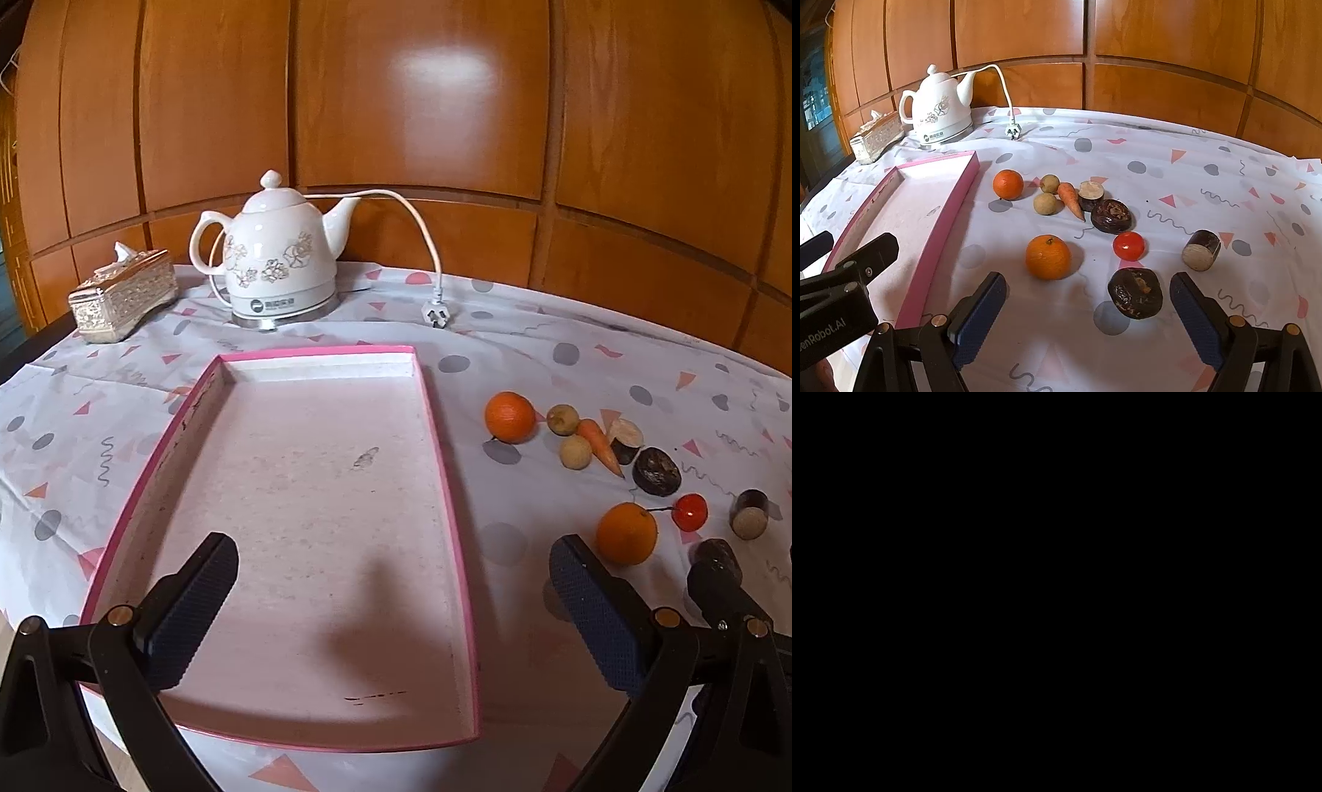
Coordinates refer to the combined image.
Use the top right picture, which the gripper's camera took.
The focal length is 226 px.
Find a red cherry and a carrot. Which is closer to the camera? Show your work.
Red cherry: pixel (1129, 245), depth ≈ 20.5 cm
Carrot: pixel (1070, 200), depth ≈ 26.3 cm
Comparison: 20.5 < 26.3
Closer: red cherry
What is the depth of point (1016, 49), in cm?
41.6
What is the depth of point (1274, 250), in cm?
21.9
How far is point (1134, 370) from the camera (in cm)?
13.0
